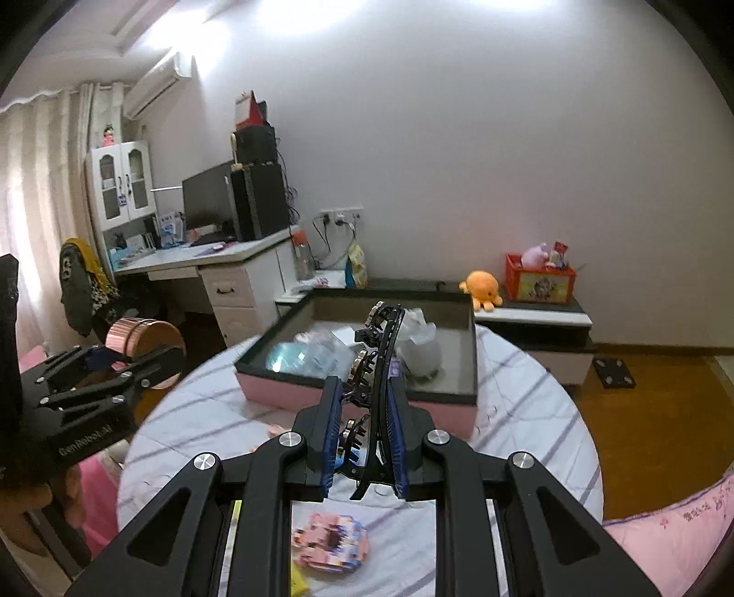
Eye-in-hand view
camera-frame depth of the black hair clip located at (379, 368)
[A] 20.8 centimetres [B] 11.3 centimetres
B
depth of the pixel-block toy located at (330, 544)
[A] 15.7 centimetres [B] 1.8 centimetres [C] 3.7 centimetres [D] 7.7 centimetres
A
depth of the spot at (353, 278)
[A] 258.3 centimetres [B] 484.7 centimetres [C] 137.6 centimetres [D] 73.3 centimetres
C
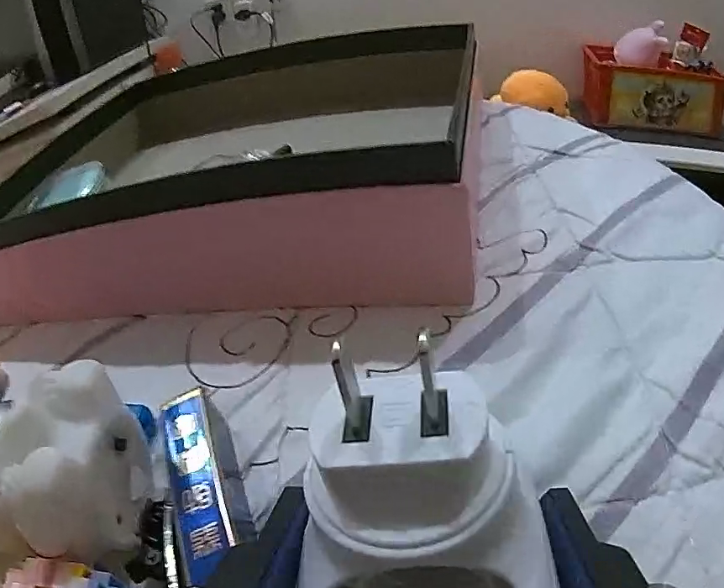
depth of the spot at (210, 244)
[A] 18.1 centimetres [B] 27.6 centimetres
A
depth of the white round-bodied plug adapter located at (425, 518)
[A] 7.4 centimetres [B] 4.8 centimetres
A
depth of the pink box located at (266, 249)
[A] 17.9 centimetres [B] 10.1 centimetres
A
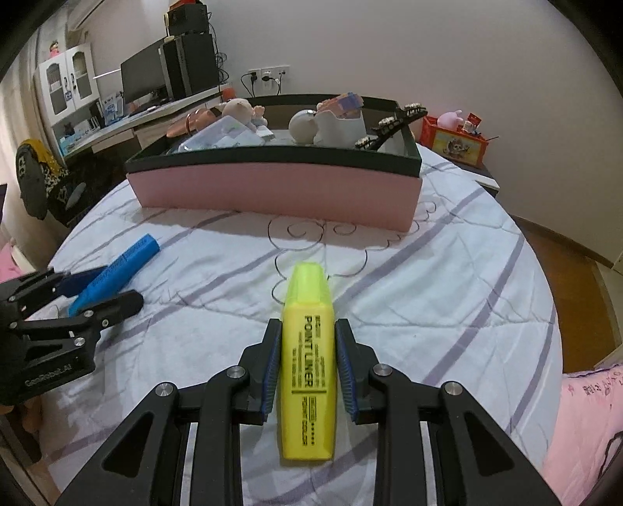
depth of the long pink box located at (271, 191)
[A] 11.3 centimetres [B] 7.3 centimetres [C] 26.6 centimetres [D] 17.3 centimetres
D
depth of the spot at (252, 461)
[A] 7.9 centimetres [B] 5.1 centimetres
A
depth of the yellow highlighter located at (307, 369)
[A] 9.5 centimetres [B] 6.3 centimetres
A
